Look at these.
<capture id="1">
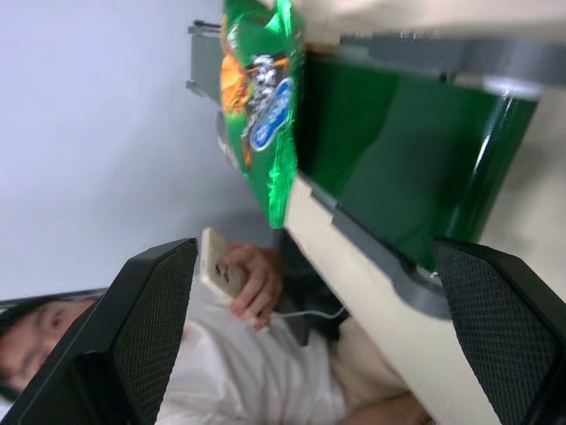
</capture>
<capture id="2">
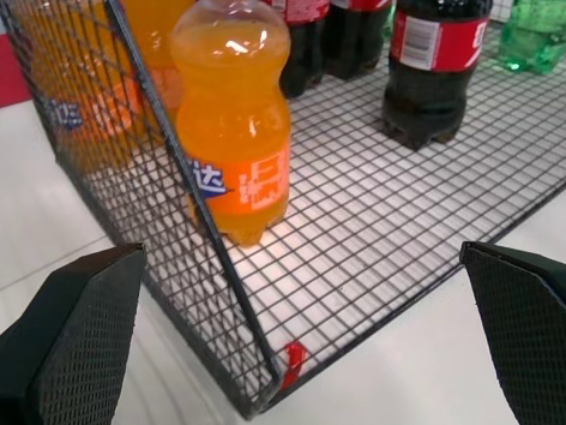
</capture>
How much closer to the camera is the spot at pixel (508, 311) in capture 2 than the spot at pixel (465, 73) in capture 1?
3.8 cm.
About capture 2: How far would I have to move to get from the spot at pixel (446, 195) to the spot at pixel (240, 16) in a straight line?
18.7 cm.
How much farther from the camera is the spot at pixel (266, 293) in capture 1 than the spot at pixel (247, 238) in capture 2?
22.8 cm.
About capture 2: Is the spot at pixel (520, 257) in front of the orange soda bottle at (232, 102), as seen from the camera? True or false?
True.
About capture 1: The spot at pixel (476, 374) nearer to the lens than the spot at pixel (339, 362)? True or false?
True.
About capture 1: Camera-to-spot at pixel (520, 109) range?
12.3 cm.
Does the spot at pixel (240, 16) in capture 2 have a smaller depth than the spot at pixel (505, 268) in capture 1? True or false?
False.
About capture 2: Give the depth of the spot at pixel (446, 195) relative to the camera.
32.3 cm.
